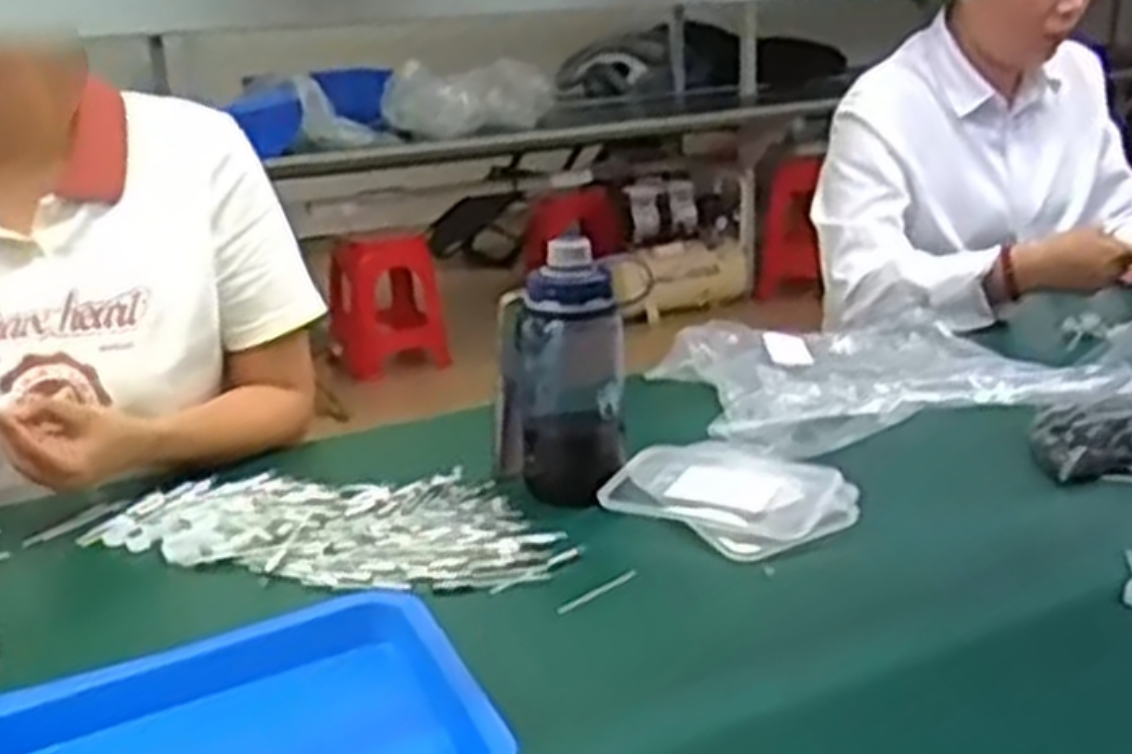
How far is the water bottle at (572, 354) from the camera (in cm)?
106.3
